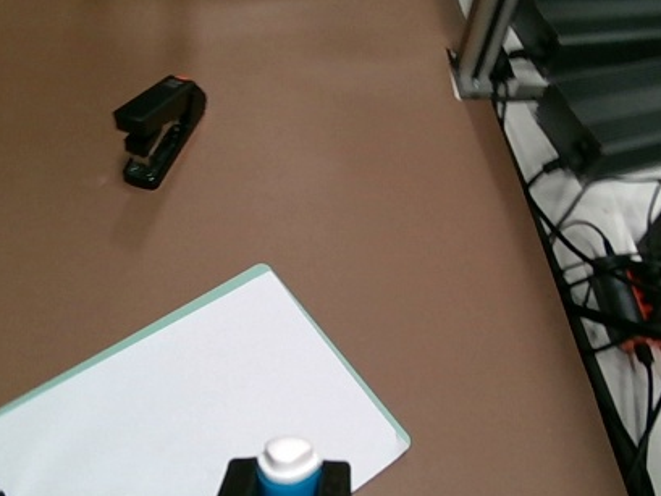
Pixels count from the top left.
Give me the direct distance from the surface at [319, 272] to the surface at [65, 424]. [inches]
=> 10.2
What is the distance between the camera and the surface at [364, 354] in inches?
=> 22.0
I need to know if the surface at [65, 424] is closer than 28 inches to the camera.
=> Yes
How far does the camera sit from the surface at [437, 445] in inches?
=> 20.3
